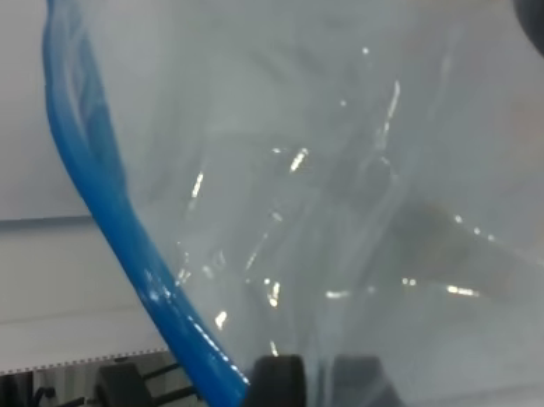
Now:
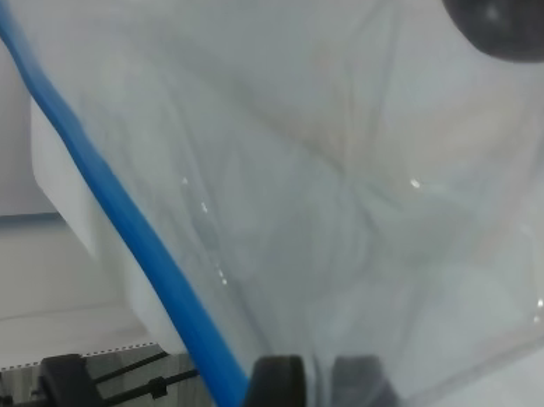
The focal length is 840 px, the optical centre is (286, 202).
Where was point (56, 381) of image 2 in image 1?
[112, 391]
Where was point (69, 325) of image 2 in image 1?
[114, 325]
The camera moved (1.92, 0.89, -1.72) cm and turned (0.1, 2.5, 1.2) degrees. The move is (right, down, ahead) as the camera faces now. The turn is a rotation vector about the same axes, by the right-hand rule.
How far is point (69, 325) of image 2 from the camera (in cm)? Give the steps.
In image 1: (114, 325)
Lens distortion: small
Corrected for the turn = (114, 325) rotated by (-0.1, -2.5, -1.2) degrees = (78, 332)
Disparity in x = 78 - 69 = 9 px, too small to triangulate
Depth ≈ 152.2 cm
